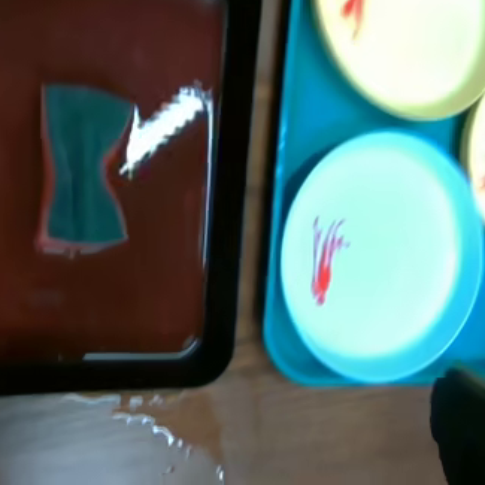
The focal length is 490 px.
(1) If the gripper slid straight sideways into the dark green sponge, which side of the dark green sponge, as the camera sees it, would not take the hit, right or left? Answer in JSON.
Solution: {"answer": "left"}
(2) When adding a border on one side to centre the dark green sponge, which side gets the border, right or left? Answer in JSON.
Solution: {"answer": "left"}
